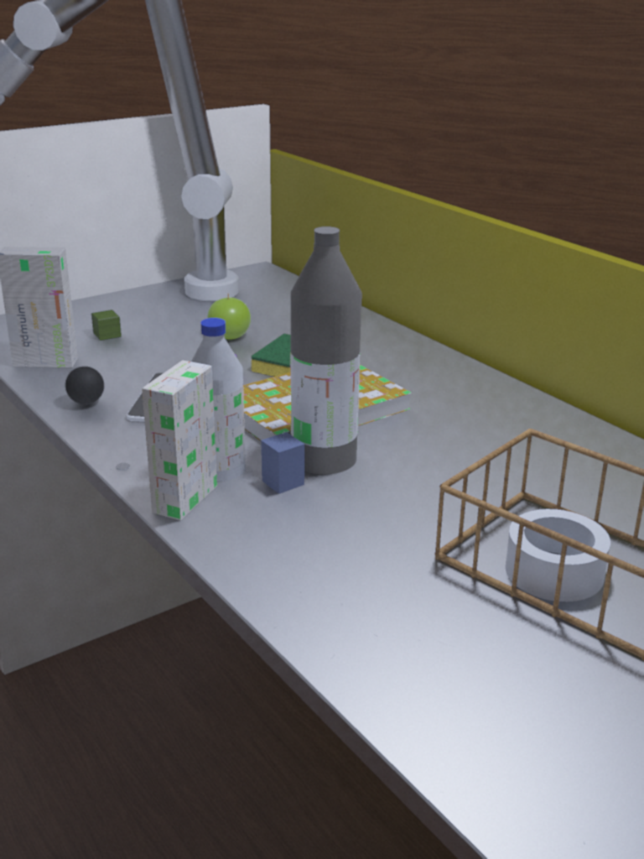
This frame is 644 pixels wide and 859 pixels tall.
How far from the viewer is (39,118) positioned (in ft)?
16.783

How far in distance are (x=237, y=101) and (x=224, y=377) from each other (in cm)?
377.3

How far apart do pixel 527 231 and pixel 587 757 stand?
0.861m

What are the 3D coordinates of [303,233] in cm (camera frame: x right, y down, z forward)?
(-3.8, -39.1, 195.8)

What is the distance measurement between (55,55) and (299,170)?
11.658 feet

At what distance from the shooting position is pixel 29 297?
1516 millimetres

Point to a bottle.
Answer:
(325,357)

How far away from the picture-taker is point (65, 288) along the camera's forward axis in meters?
1.524

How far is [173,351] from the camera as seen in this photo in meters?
1.636

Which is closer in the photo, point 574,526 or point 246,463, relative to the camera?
point 574,526

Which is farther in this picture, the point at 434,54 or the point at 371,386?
the point at 434,54

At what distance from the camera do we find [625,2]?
12.615 feet

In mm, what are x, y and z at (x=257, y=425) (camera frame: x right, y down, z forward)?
(-90, -5, 1355)

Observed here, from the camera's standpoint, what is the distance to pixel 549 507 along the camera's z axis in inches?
47.21

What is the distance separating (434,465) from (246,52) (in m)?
3.725

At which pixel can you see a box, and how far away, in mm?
[180,438], 1133 mm

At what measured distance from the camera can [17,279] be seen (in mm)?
1503

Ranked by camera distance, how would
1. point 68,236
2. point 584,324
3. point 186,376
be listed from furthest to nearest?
point 68,236
point 584,324
point 186,376

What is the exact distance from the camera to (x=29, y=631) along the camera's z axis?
208.3 cm
